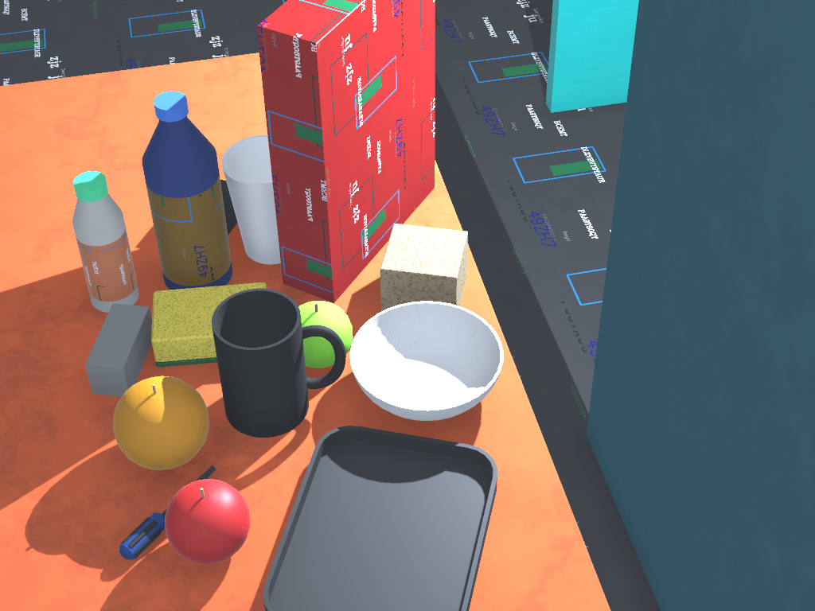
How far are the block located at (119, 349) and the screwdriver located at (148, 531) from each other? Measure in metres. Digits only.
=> 0.20
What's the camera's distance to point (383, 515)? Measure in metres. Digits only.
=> 1.12
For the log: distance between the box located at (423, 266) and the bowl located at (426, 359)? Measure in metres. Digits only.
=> 0.09
